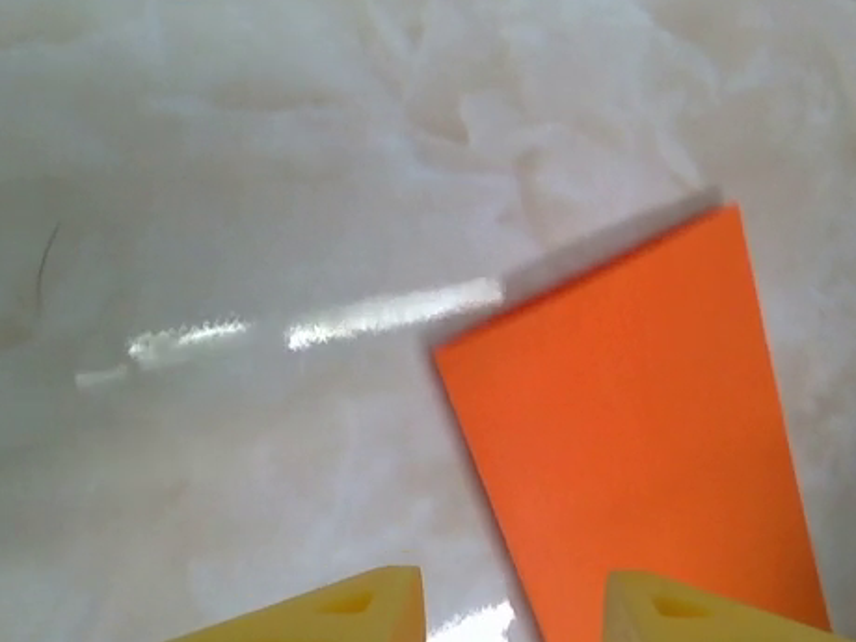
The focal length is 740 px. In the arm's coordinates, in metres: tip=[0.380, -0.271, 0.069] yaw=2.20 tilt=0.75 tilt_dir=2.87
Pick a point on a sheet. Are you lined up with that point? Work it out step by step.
Sheet: pixel (624, 441)
Where the gripper would land if it went straight down: (339, 510)
Gap right in the picture ≈ 0.072 m
Gap up in the picture ≈ 0.007 m
Picture right, in the arm's axes = (cos(yaw), sin(yaw)) = (cos(2.20), sin(2.20)) = (-0.589, 0.808)
Picture up, in the arm's axes = (-sin(yaw), cos(yaw)) = (-0.808, -0.589)
Move = gap right * picture right + gap up * picture up = 0.072 * (-0.589, 0.808) + 0.007 * (-0.808, -0.589) = (-0.048, 0.054) m
Target = tip + move = (0.380, -0.271) + (-0.048, 0.054) = (0.332, -0.217) m
Distance to move = sqrt((-0.048)^2 + 0.054^2) = 0.072 m
Lined up (within 0.02 m)? 0.072 >= 0.02, so no
